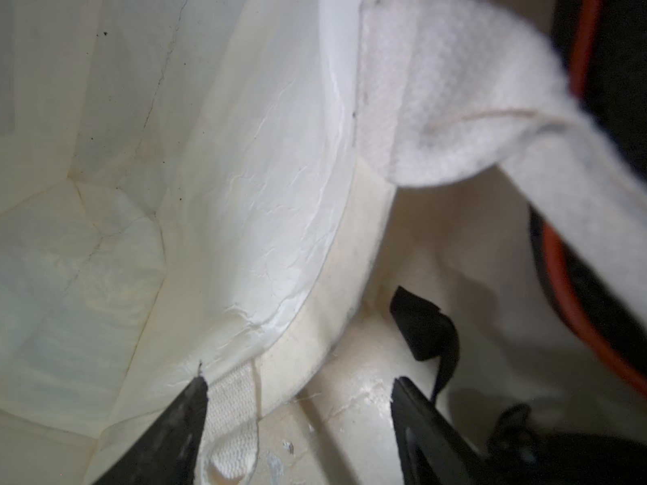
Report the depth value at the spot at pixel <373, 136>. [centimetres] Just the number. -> 6.9
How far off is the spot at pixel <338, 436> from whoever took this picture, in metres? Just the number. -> 0.140
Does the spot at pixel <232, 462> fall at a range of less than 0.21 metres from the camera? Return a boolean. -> true
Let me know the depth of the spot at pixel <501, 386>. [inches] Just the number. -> 3.9
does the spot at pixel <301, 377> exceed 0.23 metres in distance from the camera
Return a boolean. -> false
